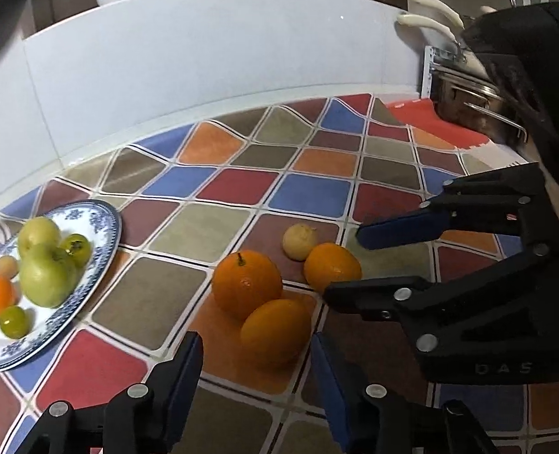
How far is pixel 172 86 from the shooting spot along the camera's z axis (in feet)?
1.09

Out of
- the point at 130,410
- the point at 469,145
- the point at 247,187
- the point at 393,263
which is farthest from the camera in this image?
the point at 469,145

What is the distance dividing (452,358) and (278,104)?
410 mm

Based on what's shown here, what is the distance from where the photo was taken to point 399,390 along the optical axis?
119 mm

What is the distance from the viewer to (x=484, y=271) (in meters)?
0.08

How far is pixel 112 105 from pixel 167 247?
0.778ft

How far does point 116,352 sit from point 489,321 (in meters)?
0.19

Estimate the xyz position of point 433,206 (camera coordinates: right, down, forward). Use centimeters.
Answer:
(8.4, -1.4, 13.7)

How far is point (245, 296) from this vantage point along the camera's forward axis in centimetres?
14.2

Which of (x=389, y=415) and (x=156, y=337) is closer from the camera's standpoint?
(x=389, y=415)

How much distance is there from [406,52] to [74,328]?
0.73m

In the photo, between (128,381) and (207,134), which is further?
(207,134)

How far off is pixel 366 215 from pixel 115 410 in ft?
0.75

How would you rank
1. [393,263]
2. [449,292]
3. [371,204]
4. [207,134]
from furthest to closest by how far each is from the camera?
[207,134], [371,204], [393,263], [449,292]

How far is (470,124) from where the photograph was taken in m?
0.47

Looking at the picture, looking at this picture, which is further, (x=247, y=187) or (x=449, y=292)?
(x=247, y=187)

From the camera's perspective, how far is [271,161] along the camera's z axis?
329mm

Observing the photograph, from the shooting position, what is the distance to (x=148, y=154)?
328 millimetres

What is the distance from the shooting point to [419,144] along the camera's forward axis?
0.38 meters

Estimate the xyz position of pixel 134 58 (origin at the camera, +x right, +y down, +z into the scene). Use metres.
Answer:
(-0.178, -0.229, 0.280)

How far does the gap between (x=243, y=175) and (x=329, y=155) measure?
11.3 centimetres

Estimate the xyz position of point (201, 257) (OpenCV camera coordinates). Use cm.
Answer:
(-5.8, 2.3, 20.4)

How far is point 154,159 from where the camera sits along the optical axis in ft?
1.09
